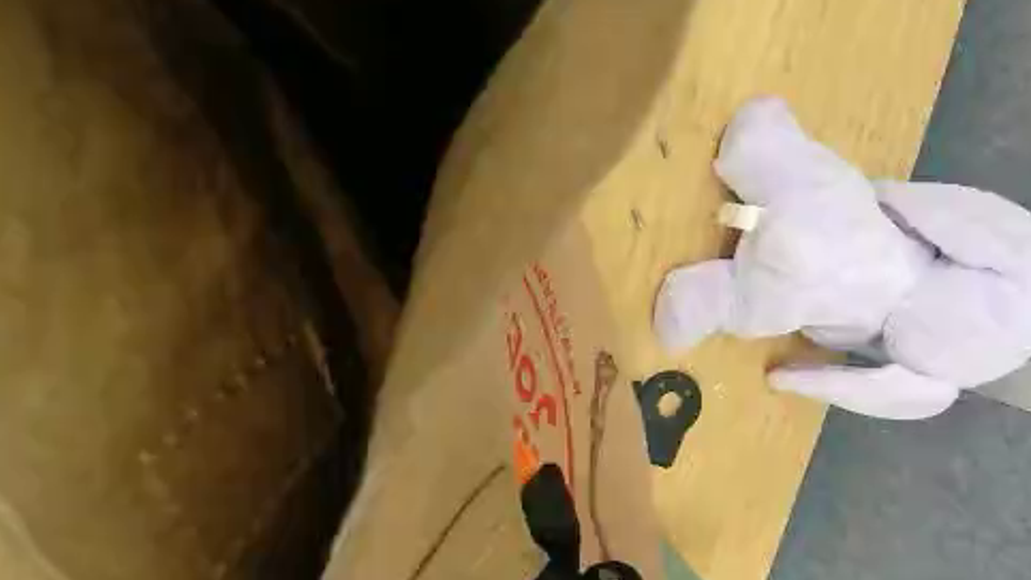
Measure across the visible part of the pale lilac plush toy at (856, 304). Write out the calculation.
Physical size ≈ 19.9 cm
Endpoints: (817, 399), (906, 183)
Size in the image = √((906 − 817)² + (399 − 183)²) = 234 px
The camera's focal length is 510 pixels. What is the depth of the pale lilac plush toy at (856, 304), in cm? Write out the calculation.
Distance = focal length × physical size / size in the image = 510 × 19.9 / 234 = 43.4 cm
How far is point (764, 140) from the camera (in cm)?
42.9
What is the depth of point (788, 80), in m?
0.47
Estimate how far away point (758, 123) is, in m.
0.43
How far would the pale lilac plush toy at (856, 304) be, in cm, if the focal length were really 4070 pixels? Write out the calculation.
Distance = focal length × physical size / size in the image = 4070 × 19.9 / 234 = 346.1 cm
